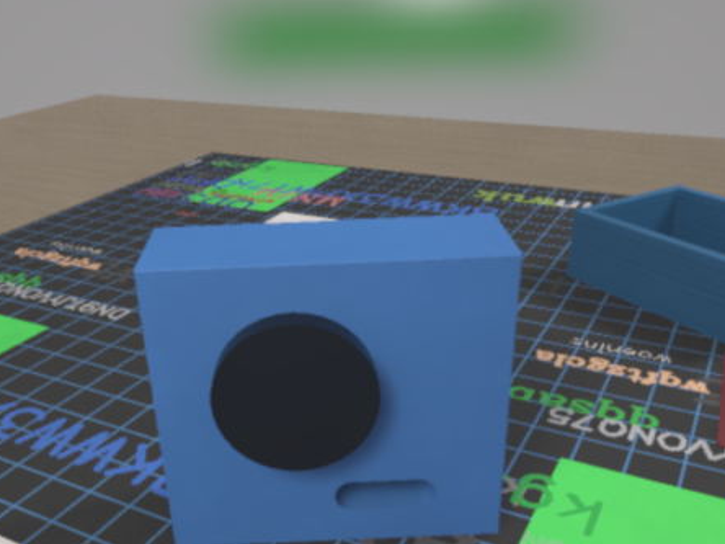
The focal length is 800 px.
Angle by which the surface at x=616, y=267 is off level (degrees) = 90 degrees
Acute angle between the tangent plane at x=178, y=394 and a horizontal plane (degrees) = 90 degrees
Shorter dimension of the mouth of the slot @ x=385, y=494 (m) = 0.011 m
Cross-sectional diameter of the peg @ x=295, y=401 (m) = 0.051 m
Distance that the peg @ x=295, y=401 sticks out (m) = 0.008 m
